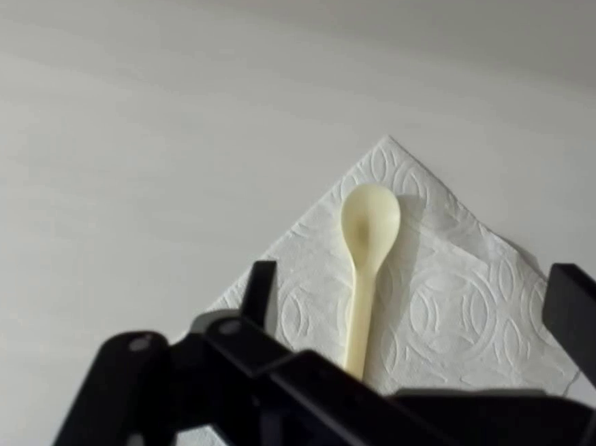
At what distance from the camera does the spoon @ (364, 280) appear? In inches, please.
About 10.9 inches.
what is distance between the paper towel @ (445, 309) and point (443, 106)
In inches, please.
About 5.2 inches.
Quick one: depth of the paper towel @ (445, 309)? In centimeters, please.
About 28.5 centimeters.
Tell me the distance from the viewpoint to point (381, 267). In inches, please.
About 11.4 inches.
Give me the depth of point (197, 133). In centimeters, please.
About 29.7 centimeters.
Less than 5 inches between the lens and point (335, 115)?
No.
